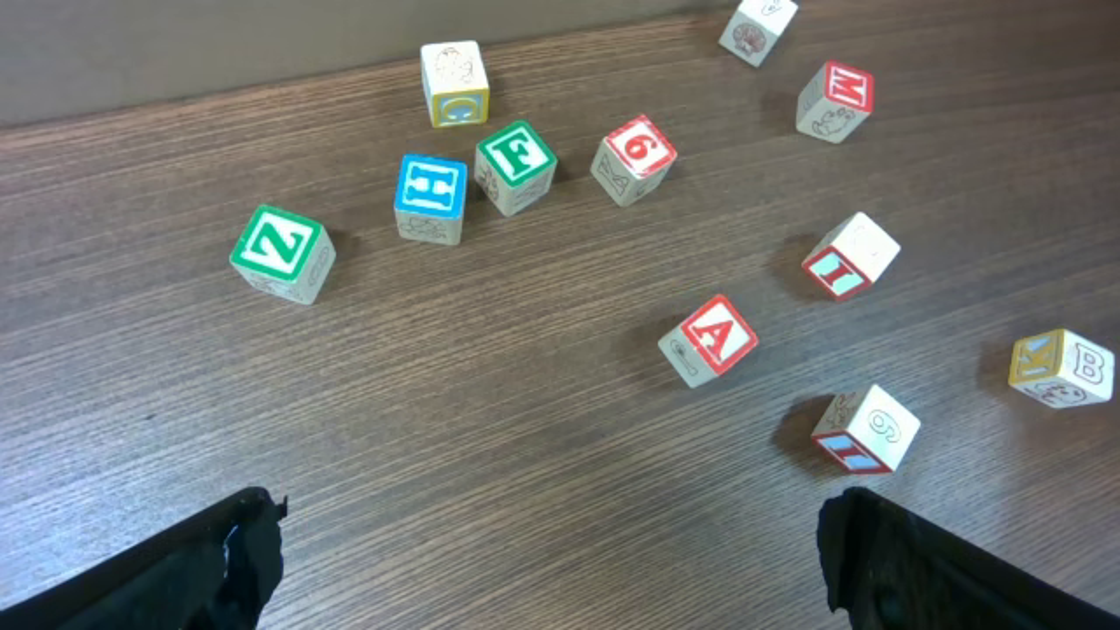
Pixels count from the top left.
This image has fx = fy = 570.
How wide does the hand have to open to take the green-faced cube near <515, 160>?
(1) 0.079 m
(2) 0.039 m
(2) 0.039 m
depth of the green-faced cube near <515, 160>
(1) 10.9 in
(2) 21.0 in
(1) 10.9 in
